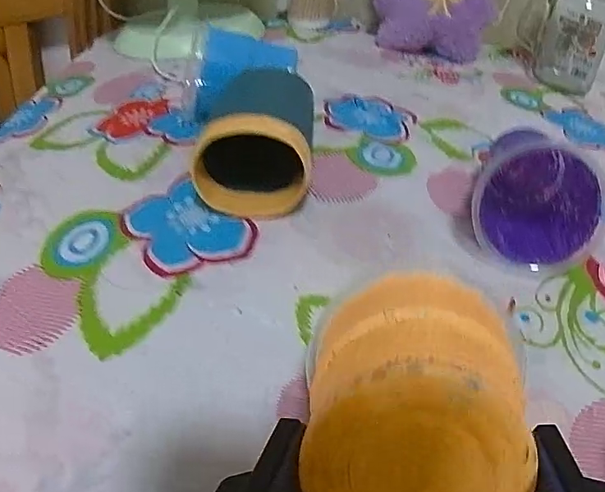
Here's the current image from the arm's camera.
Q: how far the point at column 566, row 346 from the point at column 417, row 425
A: 17.6 cm
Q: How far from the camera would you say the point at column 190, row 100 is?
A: 36.1 cm
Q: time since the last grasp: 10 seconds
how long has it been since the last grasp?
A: it's been 10 seconds since the last grasp.
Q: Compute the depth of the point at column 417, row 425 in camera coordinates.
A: 8.6 cm
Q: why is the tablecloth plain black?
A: it isn't plain black, it's white with a colorful flower pattern.
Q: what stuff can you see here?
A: an orange object in the gripper, a purple cup, a dark green cylinder with a yellow-orange rim, something blue, a purple plush, a glass jar and a flowery tablecloth.
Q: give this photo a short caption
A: colorful items on a floral tablecloth
